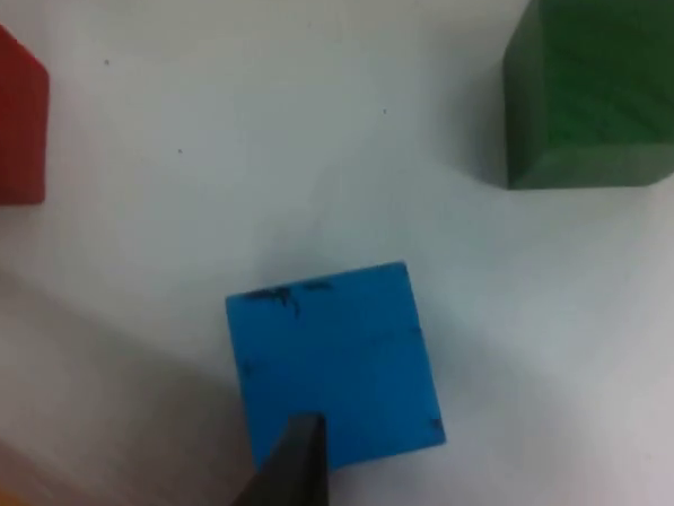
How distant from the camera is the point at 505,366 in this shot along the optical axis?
8.72 inches

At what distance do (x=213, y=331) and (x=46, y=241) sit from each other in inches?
2.53

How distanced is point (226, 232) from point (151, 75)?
0.062 m

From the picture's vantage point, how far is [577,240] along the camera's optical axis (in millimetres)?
227

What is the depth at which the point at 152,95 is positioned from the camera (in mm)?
242

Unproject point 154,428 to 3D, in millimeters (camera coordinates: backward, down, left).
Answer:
(-223, 56, 59)

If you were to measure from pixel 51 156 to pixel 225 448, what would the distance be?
115mm

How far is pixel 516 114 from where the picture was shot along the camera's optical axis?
219mm

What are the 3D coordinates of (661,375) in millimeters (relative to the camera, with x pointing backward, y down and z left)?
(-219, 39, -103)

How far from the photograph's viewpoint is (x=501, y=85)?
0.237 metres

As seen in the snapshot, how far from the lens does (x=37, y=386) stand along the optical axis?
0.743 ft

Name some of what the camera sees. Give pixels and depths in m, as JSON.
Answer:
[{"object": "red cube", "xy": [9, 114], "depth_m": 0.217}, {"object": "green cube", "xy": [596, 87], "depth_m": 0.185}, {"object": "blue cube", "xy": [333, 364], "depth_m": 0.175}]

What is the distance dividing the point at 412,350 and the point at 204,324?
0.082 meters

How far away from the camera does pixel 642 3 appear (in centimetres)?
18.8

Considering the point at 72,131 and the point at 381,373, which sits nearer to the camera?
the point at 381,373

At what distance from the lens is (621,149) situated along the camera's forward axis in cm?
19.0

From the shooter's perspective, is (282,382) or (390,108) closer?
(282,382)

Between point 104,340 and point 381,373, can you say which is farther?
point 104,340
